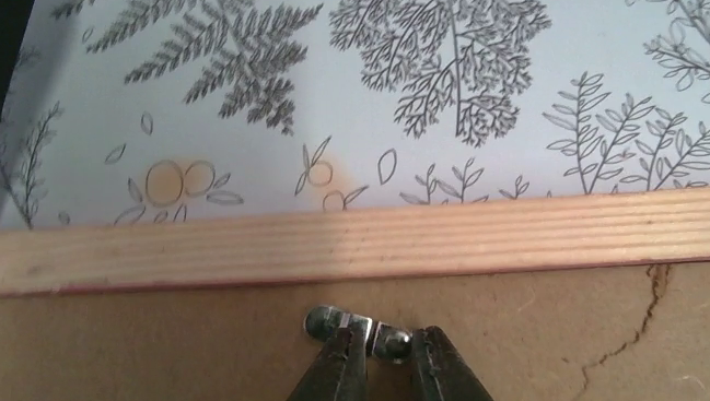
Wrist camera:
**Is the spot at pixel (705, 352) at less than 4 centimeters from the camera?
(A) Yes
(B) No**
(B)

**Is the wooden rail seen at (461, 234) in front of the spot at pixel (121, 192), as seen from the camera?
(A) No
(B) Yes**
(B)

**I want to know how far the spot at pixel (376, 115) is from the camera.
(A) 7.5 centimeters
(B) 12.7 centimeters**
(B)

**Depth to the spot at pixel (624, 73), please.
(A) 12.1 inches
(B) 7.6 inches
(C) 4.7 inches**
(C)

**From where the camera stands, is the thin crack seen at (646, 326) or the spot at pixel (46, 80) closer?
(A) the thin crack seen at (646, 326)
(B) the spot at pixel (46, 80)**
(A)

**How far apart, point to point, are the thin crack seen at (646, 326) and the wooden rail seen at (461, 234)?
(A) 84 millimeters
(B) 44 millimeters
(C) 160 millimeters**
(B)

